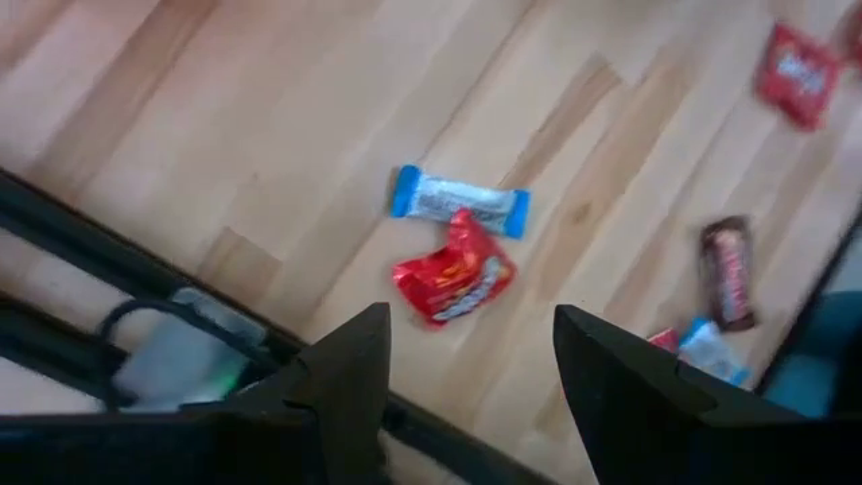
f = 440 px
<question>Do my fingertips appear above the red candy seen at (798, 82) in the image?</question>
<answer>no</answer>
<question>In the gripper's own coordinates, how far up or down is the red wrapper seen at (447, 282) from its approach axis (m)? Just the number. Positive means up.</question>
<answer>-0.06</answer>
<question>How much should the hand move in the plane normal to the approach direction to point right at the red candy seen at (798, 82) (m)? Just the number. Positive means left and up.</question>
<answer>[-0.30, 0.06]</answer>
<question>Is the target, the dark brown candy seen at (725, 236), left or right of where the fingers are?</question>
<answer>right</answer>
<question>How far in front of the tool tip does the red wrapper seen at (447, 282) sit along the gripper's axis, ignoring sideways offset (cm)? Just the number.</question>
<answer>15</answer>
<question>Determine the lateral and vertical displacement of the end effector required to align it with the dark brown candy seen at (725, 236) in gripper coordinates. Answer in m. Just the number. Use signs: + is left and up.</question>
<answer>[-0.22, -0.06]</answer>
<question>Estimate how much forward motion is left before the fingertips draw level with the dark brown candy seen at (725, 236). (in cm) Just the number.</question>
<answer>23</answer>
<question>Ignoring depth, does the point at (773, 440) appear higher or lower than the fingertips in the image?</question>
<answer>lower</answer>
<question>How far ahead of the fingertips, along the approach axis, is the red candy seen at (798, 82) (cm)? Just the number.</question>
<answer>30</answer>
